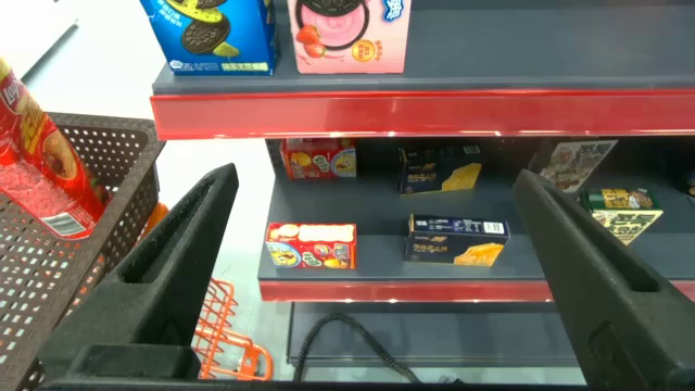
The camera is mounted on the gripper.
Measured from the camera, pixel [651, 127] is 28.3 cm away.
From where the picture was taken, pixel [23, 102] is about 27.2 cm away.
Comparing how far pixel [313, 27] and the red chip can at [39, 152] are from the camera, the nearer is pixel [313, 27].
Pixel [533, 277] is at a depth of 60.1 cm.
Pixel [290, 297] is at a depth of 59.6 cm.
The camera is separated from pixel [104, 234] by 27.6 cm.
Seen from the camera, pixel [577, 123] lies at a depth of 27.8 cm.
